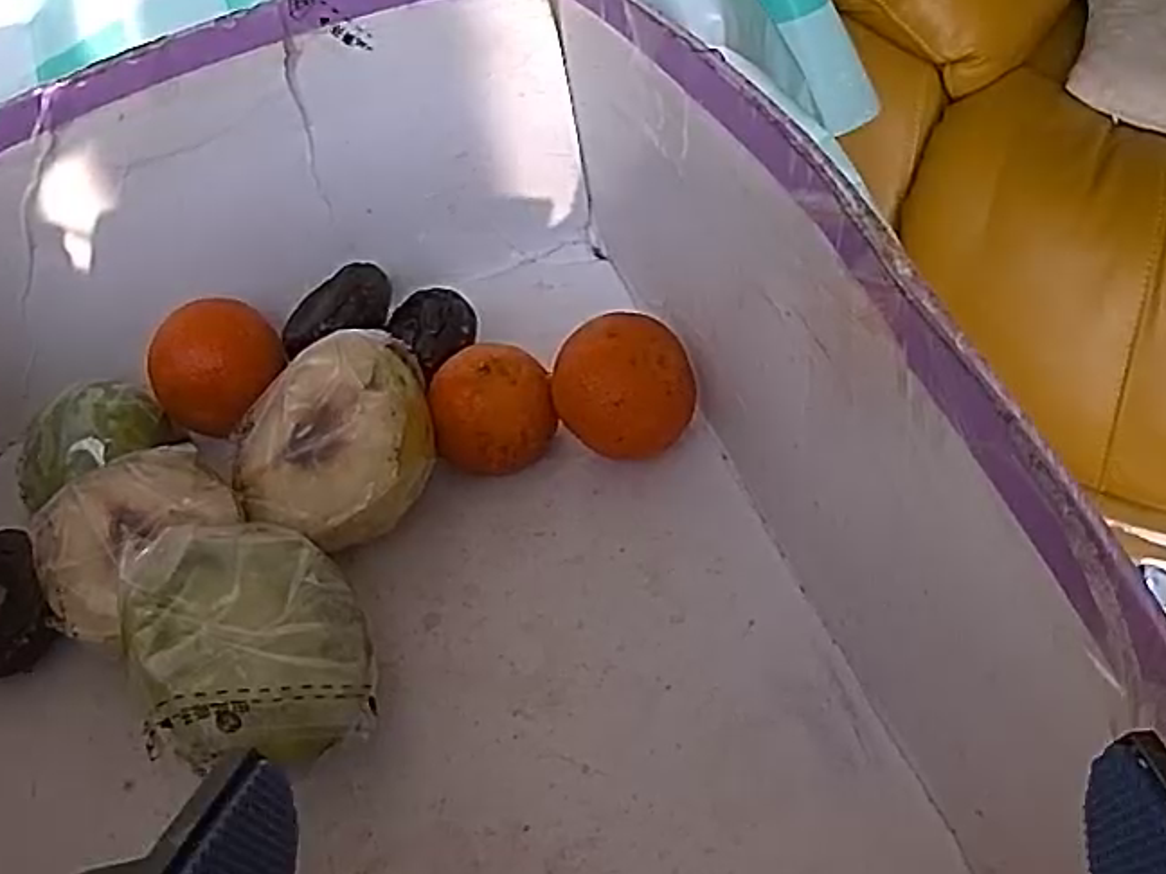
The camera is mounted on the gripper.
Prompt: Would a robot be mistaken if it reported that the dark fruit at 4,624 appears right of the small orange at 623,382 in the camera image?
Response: yes

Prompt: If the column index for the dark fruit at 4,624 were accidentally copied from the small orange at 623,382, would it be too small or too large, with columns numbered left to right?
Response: too large

